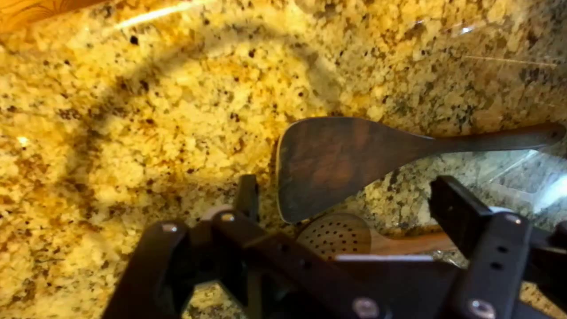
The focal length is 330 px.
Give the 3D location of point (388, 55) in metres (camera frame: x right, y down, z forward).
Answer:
(0.077, -0.076, 0.237)

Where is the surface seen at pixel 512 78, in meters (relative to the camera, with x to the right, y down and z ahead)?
(0.203, -0.072, 0.288)

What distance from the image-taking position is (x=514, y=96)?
0.972 ft

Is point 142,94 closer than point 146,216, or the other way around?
point 142,94

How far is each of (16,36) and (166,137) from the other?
3.36 inches

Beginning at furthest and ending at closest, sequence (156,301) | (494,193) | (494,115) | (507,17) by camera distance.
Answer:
(494,193) > (494,115) > (507,17) > (156,301)

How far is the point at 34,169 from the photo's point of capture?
0.599 ft

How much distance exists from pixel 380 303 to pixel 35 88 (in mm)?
193

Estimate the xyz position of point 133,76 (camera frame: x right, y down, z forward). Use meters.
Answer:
(-0.085, -0.047, 0.185)

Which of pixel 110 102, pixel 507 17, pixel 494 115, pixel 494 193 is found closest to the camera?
pixel 110 102

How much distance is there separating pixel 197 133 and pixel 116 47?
6.4cm

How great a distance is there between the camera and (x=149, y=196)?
21.0 centimetres

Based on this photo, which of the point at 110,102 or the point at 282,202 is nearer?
the point at 110,102

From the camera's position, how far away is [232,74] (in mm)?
203

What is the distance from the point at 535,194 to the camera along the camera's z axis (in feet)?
1.178

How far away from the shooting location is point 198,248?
0.113m

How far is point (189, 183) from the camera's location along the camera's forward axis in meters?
0.216

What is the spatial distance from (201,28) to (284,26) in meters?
0.051

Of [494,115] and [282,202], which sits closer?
[282,202]

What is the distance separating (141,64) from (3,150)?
8.5 centimetres

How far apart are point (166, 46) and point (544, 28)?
31.3 cm

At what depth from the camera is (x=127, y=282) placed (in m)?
0.085

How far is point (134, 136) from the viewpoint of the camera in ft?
0.639
